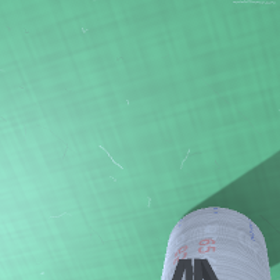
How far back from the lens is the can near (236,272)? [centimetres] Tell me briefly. Approximately 24.5 cm.
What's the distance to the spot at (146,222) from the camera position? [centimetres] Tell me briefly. Approximately 32.1 cm.
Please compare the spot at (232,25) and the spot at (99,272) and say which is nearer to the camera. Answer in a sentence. The spot at (232,25) is closest.
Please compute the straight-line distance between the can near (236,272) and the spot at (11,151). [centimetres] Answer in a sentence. That's roughly 16.6 cm.
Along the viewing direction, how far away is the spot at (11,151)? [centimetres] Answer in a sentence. Its depth is about 31.7 cm.
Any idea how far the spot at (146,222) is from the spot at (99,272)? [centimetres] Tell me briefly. Estimated: 5.7 cm.
